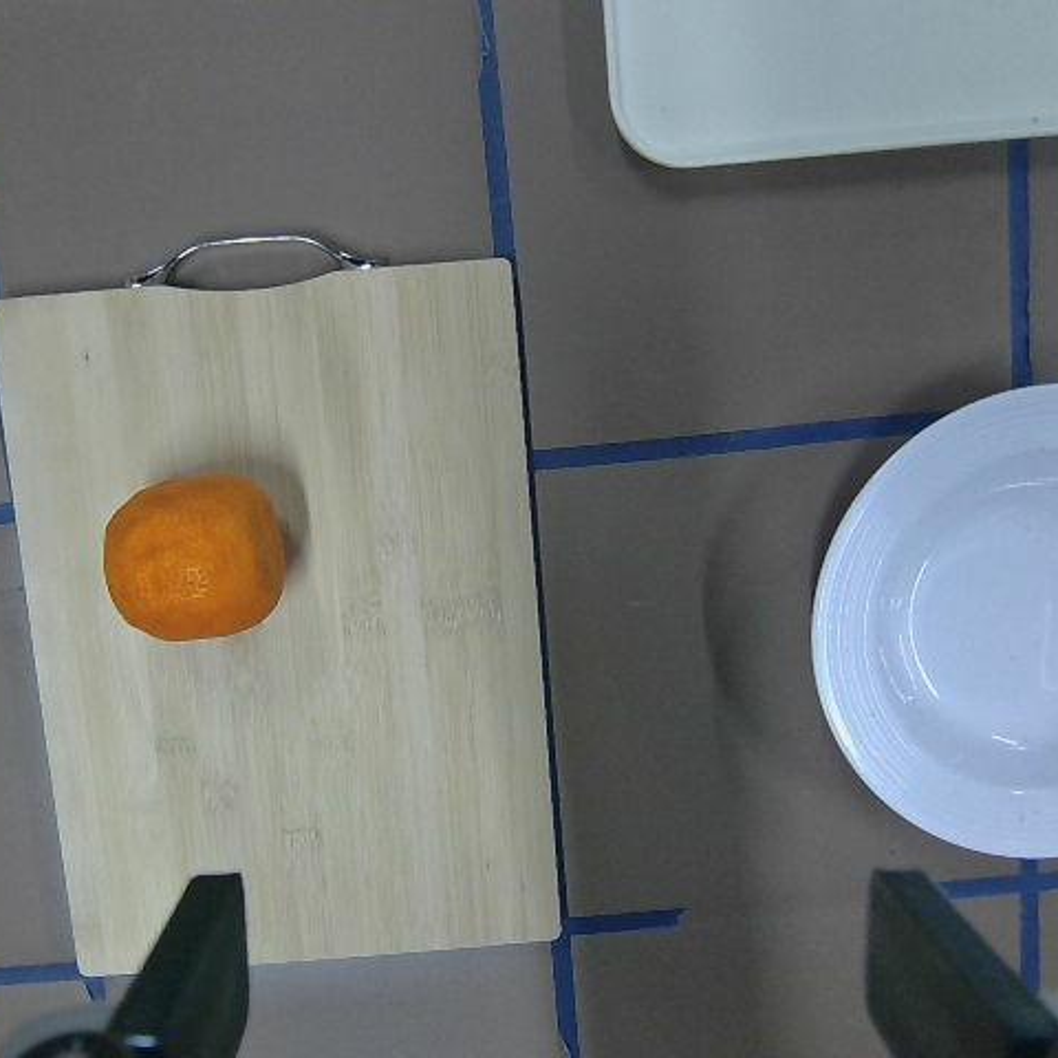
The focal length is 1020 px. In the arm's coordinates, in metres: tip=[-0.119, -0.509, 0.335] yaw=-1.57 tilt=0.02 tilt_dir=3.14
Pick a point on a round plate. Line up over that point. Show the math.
Round plate: pixel (988, 629)
Spot straight below the gripper: (495, 565)
Offset right in the picture ~ 0.243 m
Offset up in the picture ~ -0.036 m
Picture right, in the arm's axes = (cos(yaw), sin(yaw)) = (cos(-1.57), sin(-1.57)) = (0.001, -1.000)
Picture up, in the arm's axes = (-sin(yaw), cos(yaw)) = (1.000, 0.001)
Move = offset right * picture right + offset up * picture up = 0.243 * (0.001, -1.000) + (-0.036) * (1.000, 0.001) = (-0.036, -0.243) m
New position = tip + move = (-0.119, -0.509) + (-0.036, -0.243) = (-0.155, -0.752) m
Length of the move = sqrt((-0.036)**2 + (-0.243)**2) = 0.246 m
Lined up before the move (within 0.02 m)? 0.246 >= 0.02, so no
